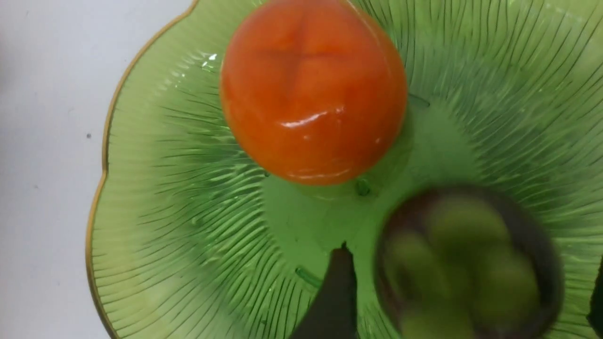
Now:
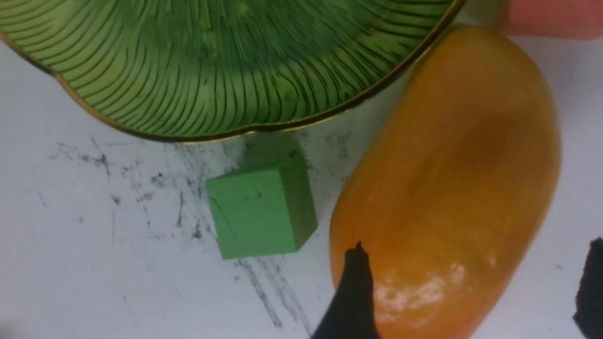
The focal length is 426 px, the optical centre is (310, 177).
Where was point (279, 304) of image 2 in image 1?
out of view
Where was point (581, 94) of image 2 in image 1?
out of view
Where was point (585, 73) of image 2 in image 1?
out of view
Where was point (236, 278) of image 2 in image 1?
out of view
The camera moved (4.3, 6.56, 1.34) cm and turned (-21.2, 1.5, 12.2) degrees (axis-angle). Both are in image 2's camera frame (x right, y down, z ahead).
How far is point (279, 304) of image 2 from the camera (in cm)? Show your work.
Same point in image 1: out of view, so can't triangulate
Depth by eye ≈ 21.7 cm
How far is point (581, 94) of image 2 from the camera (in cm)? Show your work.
Same point in image 1: out of view, so can't triangulate
Depth by eye ≈ 16.5 cm
